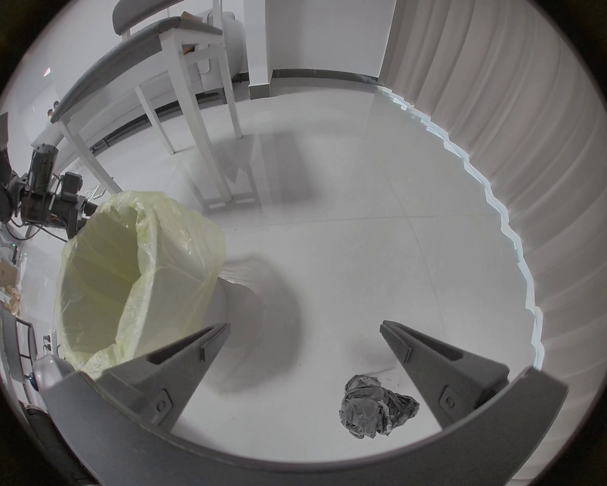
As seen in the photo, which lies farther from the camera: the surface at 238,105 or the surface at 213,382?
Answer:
surface at 238,105
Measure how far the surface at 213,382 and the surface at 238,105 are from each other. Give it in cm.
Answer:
132
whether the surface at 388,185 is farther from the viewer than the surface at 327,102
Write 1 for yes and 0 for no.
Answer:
0
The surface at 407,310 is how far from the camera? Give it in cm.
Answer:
32
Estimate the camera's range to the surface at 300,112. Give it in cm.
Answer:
74
